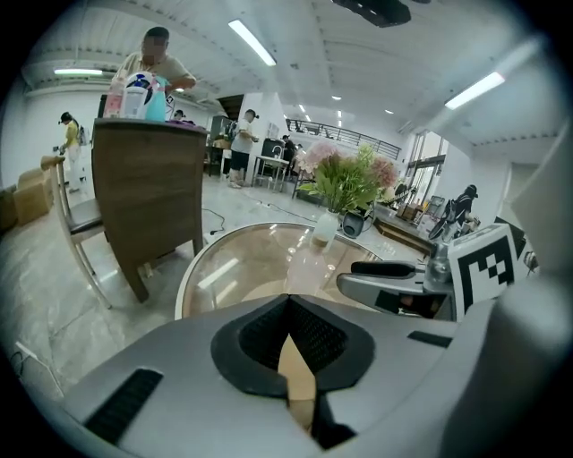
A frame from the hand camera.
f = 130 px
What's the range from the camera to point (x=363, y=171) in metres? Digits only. 0.26
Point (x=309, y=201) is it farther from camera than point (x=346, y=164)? Yes.
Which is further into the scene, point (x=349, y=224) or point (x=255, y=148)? point (x=255, y=148)
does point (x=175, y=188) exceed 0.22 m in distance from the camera Yes.
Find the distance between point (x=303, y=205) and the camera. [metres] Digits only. 2.75
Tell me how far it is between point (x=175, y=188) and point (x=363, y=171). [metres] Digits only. 0.70
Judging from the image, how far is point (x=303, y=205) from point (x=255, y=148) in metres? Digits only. 1.91
